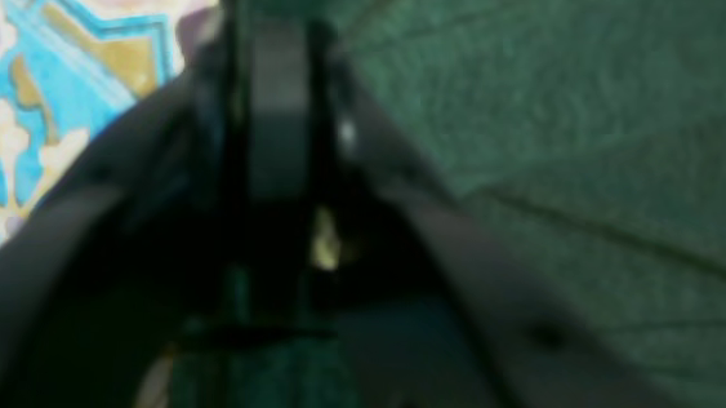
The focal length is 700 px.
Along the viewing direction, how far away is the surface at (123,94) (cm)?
Roughly 18 cm.

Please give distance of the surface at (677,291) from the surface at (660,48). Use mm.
Roughly 58 mm.

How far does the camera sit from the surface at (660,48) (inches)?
Roughly 7 in.

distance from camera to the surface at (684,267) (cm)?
Roughly 18 cm.

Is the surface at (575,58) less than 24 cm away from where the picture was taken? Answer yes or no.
Yes.

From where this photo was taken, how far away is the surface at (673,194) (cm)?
Roughly 18 cm.

